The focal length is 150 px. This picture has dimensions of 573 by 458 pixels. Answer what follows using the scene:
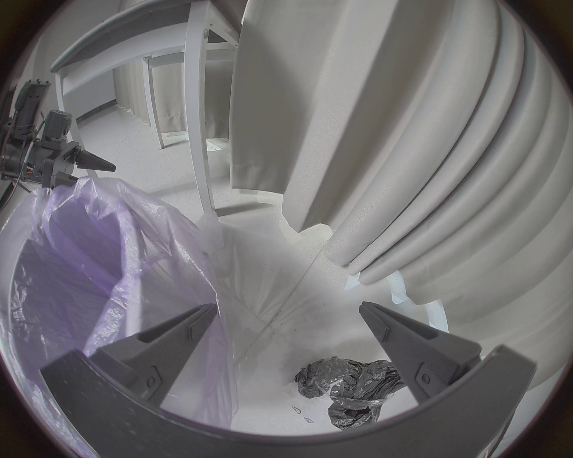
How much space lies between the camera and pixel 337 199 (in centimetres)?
33.0

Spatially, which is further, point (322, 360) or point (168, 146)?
point (168, 146)

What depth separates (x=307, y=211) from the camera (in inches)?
12.47

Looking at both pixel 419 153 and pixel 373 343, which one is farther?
pixel 373 343

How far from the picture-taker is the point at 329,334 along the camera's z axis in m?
0.268

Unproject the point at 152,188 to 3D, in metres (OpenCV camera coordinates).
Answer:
(-0.424, -0.128, 0.384)

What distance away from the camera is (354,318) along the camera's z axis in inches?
11.69

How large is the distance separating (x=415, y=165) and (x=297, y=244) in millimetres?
294

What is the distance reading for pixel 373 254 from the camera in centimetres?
26.6

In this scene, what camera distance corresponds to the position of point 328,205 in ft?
1.104

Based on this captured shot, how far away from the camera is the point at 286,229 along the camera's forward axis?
1.328 feet

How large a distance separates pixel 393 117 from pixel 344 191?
0.557 ft

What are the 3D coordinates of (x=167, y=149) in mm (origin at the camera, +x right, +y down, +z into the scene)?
(-518, -348, 523)

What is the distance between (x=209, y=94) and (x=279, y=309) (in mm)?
734

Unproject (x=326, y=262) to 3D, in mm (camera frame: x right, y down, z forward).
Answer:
(97, 81, 368)

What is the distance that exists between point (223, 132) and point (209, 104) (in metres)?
0.130

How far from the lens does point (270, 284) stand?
0.309 meters

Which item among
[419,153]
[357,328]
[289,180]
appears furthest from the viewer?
[289,180]

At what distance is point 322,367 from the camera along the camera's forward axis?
0.166m

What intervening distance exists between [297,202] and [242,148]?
0.183m

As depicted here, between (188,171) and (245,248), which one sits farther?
(188,171)

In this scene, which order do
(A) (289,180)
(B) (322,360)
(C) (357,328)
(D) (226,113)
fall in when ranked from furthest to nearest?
(D) (226,113) → (A) (289,180) → (C) (357,328) → (B) (322,360)

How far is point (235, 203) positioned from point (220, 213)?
0.054 metres
